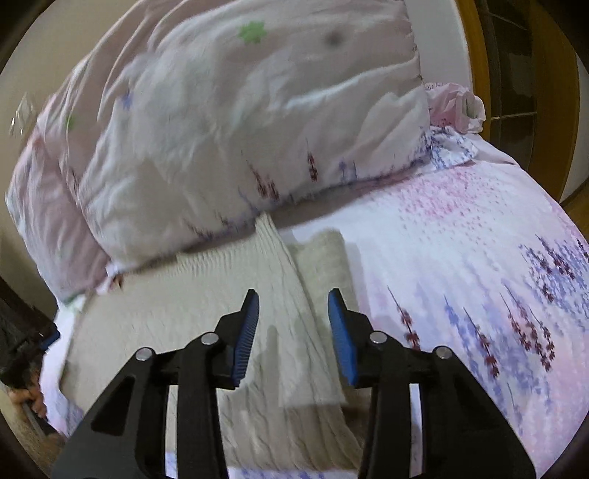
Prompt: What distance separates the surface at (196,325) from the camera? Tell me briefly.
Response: It's about 0.206 m away.

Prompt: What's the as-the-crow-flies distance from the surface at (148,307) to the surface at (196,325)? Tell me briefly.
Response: They're about 0.106 m apart.

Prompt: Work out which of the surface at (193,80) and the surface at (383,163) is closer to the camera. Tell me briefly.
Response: The surface at (193,80) is the nearer one.

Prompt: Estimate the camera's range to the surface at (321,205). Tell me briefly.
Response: I'd estimate 0.272 m.

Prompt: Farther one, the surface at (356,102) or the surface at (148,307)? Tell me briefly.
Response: The surface at (148,307) is further.

